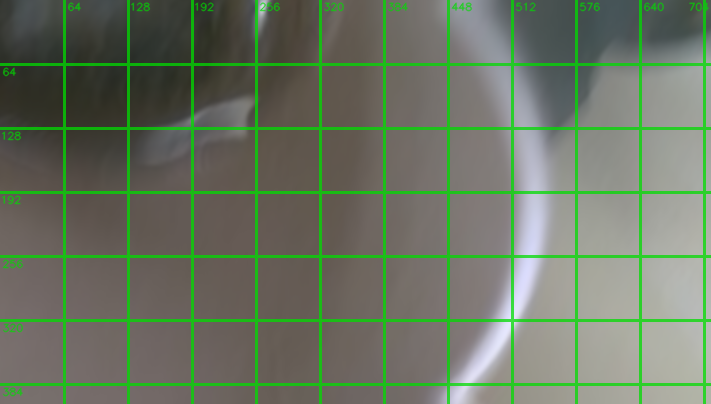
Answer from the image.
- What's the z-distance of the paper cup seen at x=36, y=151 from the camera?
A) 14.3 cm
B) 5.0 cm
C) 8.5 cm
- A)
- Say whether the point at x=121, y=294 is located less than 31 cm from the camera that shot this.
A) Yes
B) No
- A)
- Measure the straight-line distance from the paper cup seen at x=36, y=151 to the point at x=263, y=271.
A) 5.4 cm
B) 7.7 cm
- A)
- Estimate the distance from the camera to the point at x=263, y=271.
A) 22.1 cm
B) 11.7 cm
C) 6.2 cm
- B)
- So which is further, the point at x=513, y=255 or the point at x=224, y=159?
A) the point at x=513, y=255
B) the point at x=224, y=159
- B)
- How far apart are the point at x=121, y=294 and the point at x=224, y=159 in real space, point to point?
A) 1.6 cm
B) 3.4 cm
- B)
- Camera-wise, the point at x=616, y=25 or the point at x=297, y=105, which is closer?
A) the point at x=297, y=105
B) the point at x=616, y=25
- B)
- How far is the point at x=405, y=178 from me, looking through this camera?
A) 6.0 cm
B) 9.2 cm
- B)
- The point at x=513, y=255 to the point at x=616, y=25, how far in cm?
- 2.0 cm.
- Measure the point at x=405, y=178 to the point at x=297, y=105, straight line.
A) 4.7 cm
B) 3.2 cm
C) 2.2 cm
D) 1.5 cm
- A)
